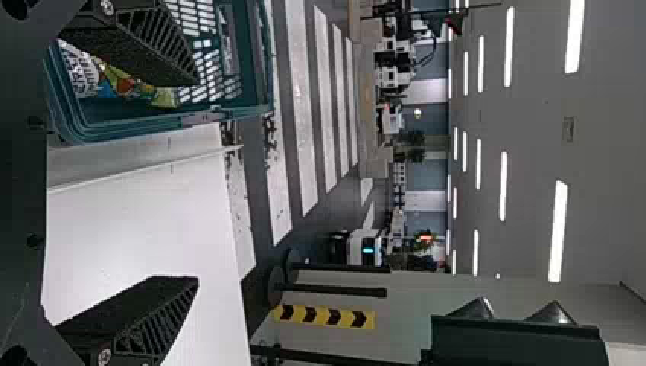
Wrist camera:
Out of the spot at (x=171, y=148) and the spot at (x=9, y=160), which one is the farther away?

The spot at (x=171, y=148).

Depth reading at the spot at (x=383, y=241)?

4.28m.

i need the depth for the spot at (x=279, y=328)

2.63m.

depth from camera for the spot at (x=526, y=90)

4.72m.

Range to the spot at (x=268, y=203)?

2.56m.

